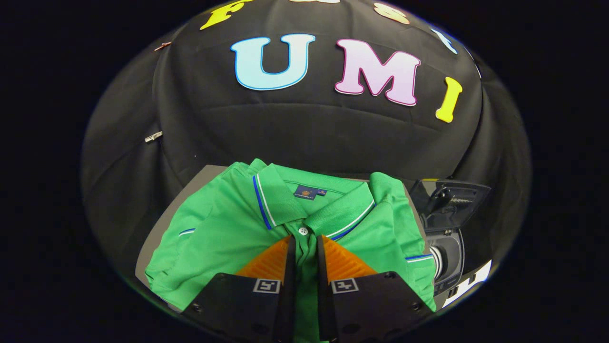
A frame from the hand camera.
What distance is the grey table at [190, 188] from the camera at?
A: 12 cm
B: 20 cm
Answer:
B
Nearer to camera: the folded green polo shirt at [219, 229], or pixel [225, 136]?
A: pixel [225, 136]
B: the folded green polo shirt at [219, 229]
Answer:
B
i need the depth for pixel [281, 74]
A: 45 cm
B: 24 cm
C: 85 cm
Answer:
A
